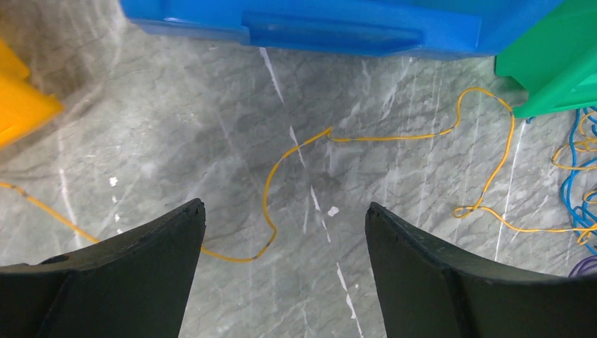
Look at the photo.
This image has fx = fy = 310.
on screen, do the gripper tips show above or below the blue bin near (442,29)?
Below

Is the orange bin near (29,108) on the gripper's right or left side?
Left

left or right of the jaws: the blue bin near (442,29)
Right

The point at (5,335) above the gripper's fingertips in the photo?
No

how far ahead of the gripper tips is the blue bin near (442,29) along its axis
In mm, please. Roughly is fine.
Around 45 mm

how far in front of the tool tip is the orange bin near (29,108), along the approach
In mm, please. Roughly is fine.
Around 10 mm

